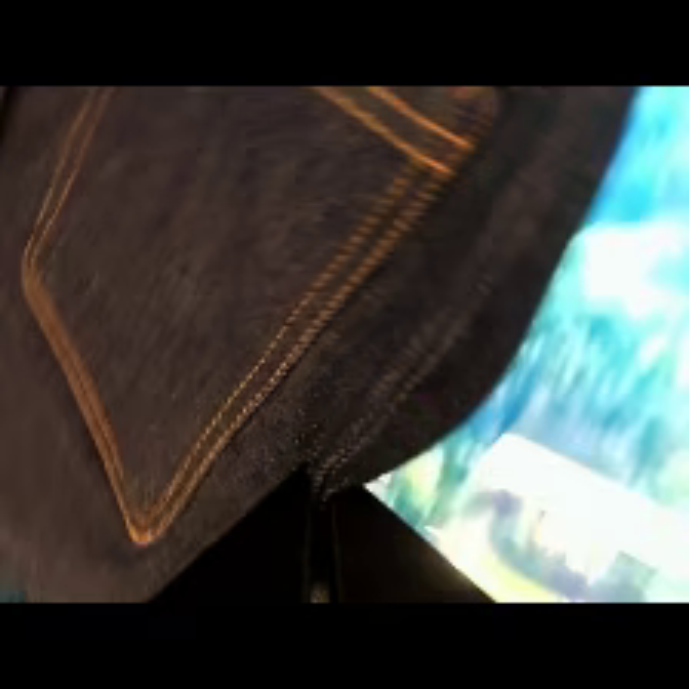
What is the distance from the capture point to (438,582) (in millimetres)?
108

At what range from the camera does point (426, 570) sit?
4.41 inches

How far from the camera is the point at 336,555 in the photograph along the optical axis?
4.81 inches

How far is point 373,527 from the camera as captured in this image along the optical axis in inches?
5.07

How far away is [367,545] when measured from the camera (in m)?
0.122
